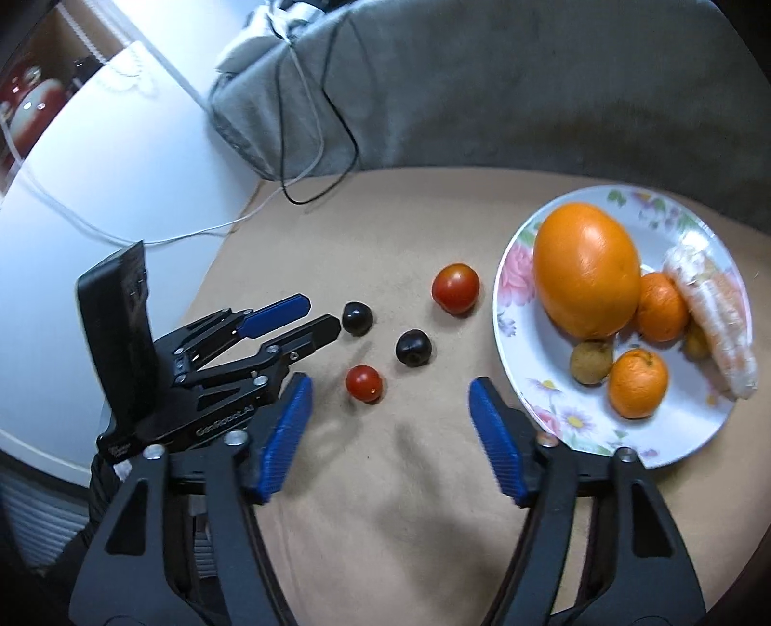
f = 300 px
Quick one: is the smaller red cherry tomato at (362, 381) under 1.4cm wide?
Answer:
no
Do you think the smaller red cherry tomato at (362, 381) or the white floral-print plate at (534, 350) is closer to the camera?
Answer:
white floral-print plate
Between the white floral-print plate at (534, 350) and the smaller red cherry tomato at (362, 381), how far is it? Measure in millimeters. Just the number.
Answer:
107
